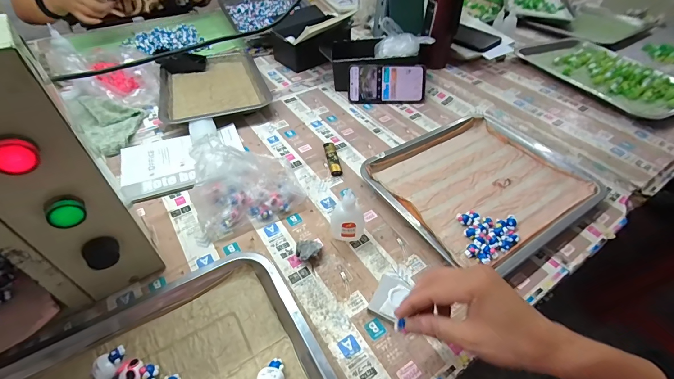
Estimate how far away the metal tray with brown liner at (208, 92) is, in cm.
72.4
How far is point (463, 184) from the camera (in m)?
0.516
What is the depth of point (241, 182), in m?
0.415
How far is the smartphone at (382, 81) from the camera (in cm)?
70.3
